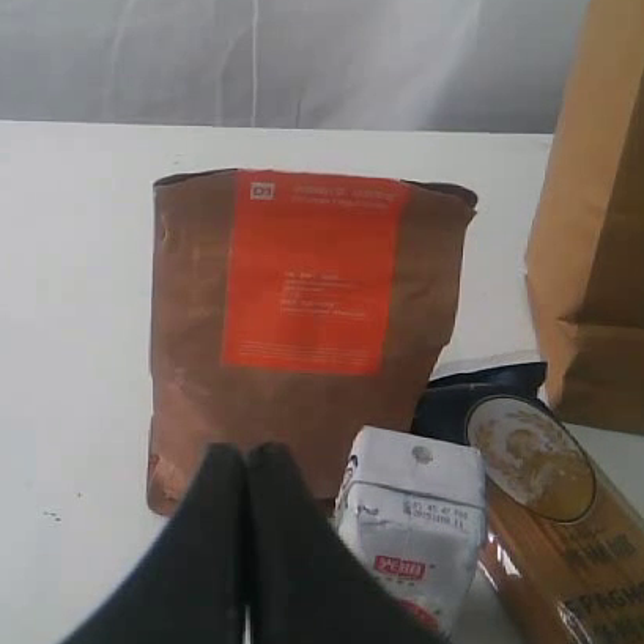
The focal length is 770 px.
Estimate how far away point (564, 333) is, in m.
0.42
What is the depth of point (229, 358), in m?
0.31
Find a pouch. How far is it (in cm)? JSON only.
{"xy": [306, 322], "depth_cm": 31.0}
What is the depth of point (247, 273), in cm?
30.4
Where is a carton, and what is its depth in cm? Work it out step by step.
Position in the image: (411, 525)
Edge pixels: (336, 505), (481, 547)
Span in the image = √((481 − 336)² + (547 − 505)²) = 151 px
Physical span ≈ 4.9 cm
Distance from the camera = focal length × physical span / span in the image = 770 × 4.9 / 151 = 25.0 cm
